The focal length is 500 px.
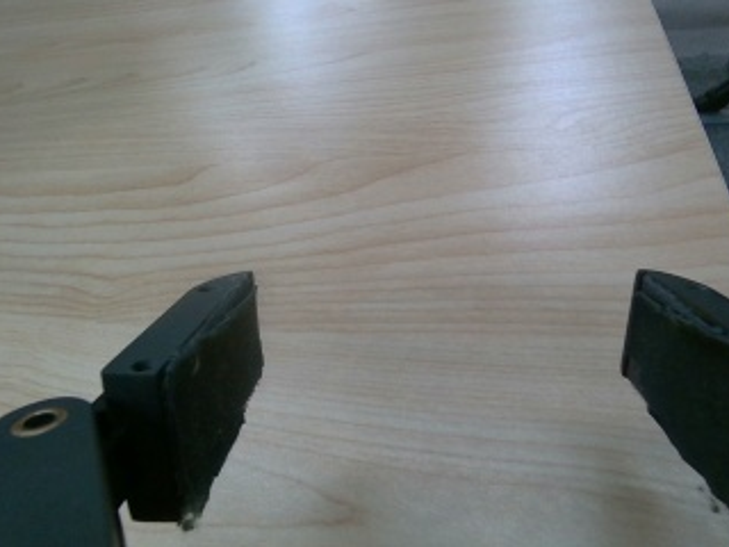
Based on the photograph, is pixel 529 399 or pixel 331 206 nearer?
pixel 529 399

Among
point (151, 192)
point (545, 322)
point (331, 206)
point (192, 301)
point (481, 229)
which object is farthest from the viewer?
point (151, 192)

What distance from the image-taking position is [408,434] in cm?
12.5

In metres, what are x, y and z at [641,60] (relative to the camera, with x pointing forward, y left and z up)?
(0.213, -0.125, 0.096)

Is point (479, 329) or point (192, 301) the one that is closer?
point (192, 301)

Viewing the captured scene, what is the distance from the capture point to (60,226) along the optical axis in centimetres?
21.8

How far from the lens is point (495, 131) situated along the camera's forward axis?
200mm

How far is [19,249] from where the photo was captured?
0.213 m

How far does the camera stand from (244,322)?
3.58 inches

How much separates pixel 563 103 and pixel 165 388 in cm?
19.6

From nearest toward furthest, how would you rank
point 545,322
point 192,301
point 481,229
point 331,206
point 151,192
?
point 192,301
point 545,322
point 481,229
point 331,206
point 151,192

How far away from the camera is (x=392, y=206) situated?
0.183m

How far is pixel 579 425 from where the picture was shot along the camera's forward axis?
0.116 m

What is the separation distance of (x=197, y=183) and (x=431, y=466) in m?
0.158

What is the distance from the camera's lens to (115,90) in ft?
1.001

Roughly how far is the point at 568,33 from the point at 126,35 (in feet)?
1.008

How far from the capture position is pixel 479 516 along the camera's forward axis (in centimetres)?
10.9

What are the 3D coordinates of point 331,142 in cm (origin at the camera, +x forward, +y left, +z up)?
(21.9, 1.4, 5.8)

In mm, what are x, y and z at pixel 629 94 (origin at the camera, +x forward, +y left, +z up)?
(199, -111, 75)

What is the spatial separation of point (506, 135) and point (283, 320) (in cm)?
11.6

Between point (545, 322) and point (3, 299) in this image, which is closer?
point (545, 322)

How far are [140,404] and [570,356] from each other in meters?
0.105

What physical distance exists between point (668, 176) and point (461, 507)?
13.2 cm
